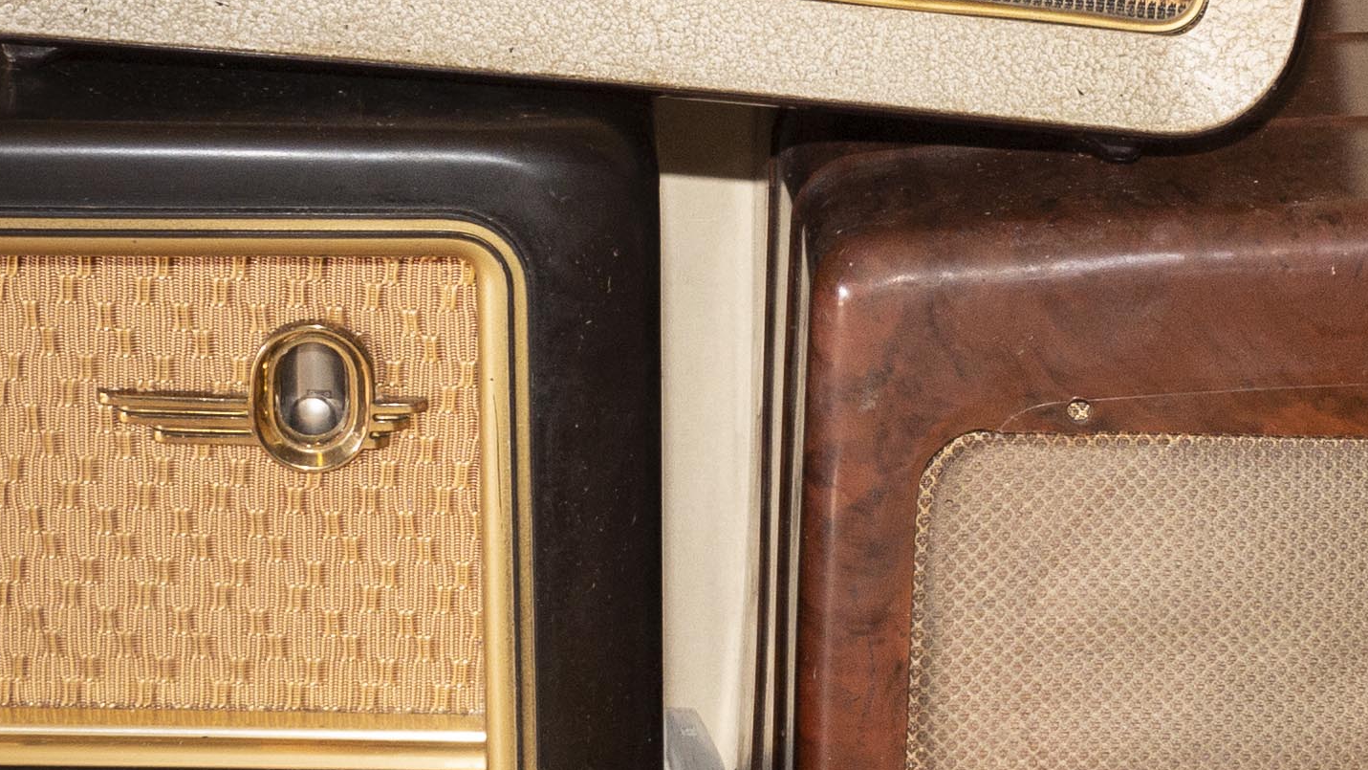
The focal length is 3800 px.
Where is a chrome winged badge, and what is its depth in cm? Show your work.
Location: (279, 403)
Endpoints: (97, 398), (424, 403)
Size in pixels = √((424 − 97)² + (403 − 398)²) = 327 px
Actual size ≈ 7.8 cm
Distance = focal length × actual size ÷ size in pixels = 3800 × 7.8 ÷ 327 = 90.6 cm
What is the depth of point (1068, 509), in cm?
94.6
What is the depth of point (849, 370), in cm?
93.1
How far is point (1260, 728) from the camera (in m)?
0.96
